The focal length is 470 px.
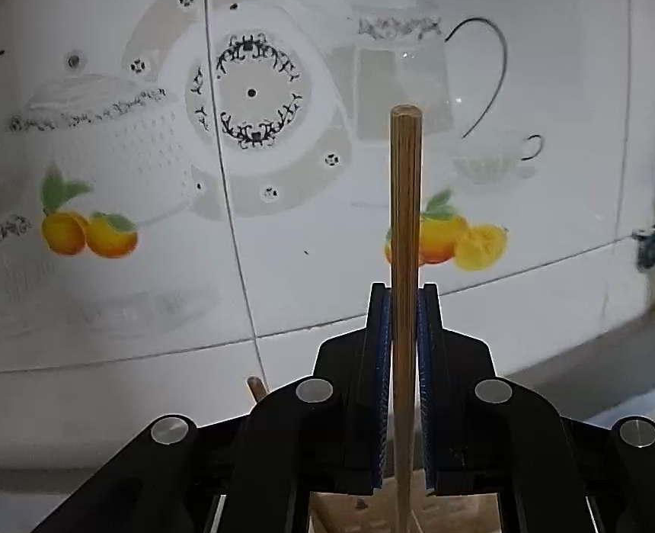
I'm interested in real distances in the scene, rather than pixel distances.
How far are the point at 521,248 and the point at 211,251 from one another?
0.236 meters

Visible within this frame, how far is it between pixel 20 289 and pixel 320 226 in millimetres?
215

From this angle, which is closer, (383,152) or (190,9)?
(190,9)

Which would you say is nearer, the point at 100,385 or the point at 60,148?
the point at 60,148

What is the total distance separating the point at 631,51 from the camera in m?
0.301

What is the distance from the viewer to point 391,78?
27.2 cm

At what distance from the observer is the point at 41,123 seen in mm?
234

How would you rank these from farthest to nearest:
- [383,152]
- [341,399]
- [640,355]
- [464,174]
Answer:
[640,355]
[464,174]
[383,152]
[341,399]

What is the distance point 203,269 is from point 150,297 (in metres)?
0.043

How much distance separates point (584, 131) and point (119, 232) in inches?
13.77

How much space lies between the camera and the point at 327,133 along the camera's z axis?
0.912 feet

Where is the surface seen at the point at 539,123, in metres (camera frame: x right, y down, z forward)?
(0.156, -0.104, 0.310)

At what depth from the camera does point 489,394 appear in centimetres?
7.9

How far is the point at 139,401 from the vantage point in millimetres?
330

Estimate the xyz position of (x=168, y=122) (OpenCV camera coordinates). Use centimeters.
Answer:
(-9.4, -7.9, 25.3)

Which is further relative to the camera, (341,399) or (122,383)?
(122,383)

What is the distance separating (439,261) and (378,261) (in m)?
0.048

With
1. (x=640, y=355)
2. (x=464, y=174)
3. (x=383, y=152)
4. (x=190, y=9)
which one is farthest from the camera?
(x=640, y=355)

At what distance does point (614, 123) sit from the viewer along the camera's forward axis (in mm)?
327

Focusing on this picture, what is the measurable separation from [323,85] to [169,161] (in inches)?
4.05

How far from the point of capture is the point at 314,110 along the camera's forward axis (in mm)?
270

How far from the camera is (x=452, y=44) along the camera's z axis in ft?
0.885

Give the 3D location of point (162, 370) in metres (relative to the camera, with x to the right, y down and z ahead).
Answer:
(-0.121, 0.078, 0.323)
